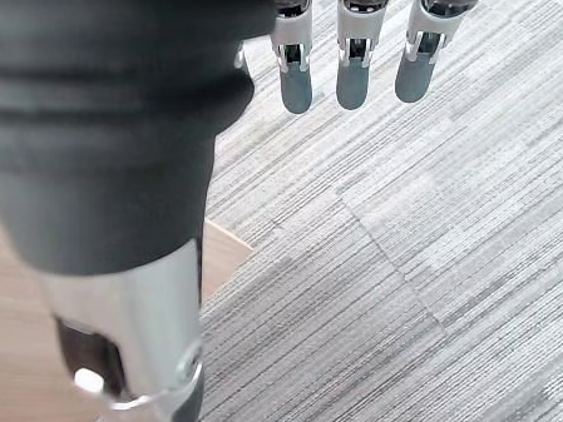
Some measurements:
camera proximity the spot at pixel column 98, row 319 vs the spot at pixel column 384, row 301	spot at pixel column 98, row 319
estimated depth of the spot at pixel column 490, row 0 (meters)	0.651
the spot at pixel column 421, row 263 z distance from camera (meters)	0.530
